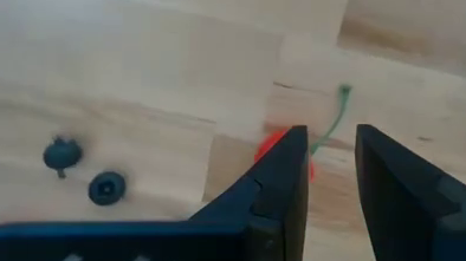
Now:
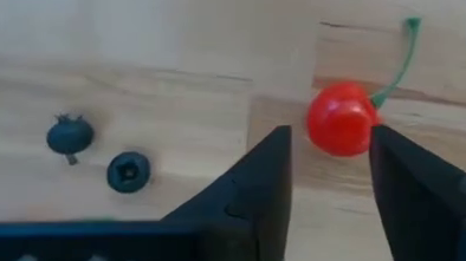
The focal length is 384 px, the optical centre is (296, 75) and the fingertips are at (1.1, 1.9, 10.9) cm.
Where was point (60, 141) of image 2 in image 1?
[54, 158]
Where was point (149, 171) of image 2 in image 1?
[124, 189]
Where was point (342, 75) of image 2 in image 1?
[286, 124]
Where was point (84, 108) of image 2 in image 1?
[75, 132]
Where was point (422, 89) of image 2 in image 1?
[349, 140]
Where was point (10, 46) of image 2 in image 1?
[20, 78]
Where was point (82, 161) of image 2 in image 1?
[69, 176]
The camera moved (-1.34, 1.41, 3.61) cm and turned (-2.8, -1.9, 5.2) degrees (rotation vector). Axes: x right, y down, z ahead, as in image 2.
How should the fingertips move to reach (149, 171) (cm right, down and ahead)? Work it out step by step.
Match in image 1: (124, 189)
Lens distortion: small
Without the rotation = (124, 189) rotated by (2.8, 1.9, -5.2) degrees = (151, 182)
Disparity in y = 182 − 171 = 11 px
Pixels from centre = 182 − 75 = 107 px
Depth = (focal length × move down − pixels from centre × move ahead) / disparity = (384 × 1.41 − 107 × 3.61) / 11 = (541.44 − 386.27) / 11 = 155.17 / 11 = 14.1 cm
Right of the camera = (x − centre x) × depth / focal length = (149 − 296) × 14.1 / 384 = -5.4 cm
Down from the camera = (y − centre y) × depth / focal length = (171 − 75) × 14.1 / 384 = 3.5 cm
From the fingertips = (right, down, depth) − fingertips = (-5.4, 3.5, 14.1) − (1.1, 1.9, 10.9) = (-6.5, 1.6, 3.2) cm
Between the fingers? no
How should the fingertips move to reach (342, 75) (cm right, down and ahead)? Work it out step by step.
Match in image 1: (286, 124)
Lens distortion: small
Without the rotation = (286, 124) rotated by (2.8, 1.9, -5.2) degrees = (302, 105)
Disparity in x = 302 − 342 = -40 px
Pixels from centre = 302 − 296 = 6 px
Depth = (focal length × move right − pixels from centre × move ahead) / disparity = (384 × (-1.34) − 6 × 3.61) / (-40) = (-514.56 − 21.66) / (-40) = -536.22 / (-40) = 13.4 cm
Right of the camera = (x − centre x) × depth / focal length = (342 − 296) × 13.4 / 384 = 1.6 cm
Down from the camera = (y − centre y) × depth / focal length = (75 − 75) × 13.4 / 384 = 0.0 cm
From the fingertips = (right, down, depth) − fingertips = (1.6, 0.0, 13.4) − (1.1, 1.9, 10.9) = (0.5, -1.9, 2.5) cm
Between the fingers? no
